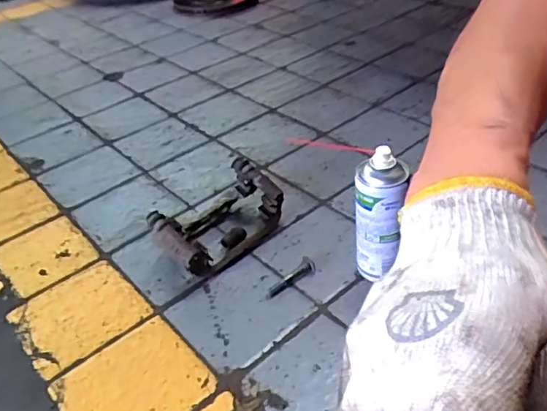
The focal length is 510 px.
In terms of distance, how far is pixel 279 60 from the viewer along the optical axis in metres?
1.288

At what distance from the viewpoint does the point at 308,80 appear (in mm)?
1195

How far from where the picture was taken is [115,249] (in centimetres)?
79.8

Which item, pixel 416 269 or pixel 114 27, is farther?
pixel 114 27

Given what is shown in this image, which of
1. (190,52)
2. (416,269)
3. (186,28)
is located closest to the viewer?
(416,269)

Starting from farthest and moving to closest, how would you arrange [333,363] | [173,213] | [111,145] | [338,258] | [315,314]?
[111,145], [173,213], [338,258], [315,314], [333,363]

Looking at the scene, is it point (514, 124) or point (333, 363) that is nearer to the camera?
point (514, 124)

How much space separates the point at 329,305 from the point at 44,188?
0.589 m

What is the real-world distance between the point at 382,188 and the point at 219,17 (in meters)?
1.166

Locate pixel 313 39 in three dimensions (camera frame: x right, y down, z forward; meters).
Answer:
(0.110, -0.451, 1.393)

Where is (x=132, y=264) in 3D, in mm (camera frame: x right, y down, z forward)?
(-205, 86, 763)

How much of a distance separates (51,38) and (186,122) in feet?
2.614

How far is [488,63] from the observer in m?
0.310

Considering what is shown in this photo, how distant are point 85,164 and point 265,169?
0.350 m

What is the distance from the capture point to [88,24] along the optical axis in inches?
67.68

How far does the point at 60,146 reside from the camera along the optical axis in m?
1.073

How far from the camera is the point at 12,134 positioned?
44.21 inches

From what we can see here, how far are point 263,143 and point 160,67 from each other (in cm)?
53.8

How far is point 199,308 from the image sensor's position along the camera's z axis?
0.686 meters

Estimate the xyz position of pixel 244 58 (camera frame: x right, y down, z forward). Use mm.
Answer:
(-75, -382, 1342)

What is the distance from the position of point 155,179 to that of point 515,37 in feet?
2.397

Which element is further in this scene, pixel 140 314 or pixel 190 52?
pixel 190 52

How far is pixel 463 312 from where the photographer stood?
0.190 m
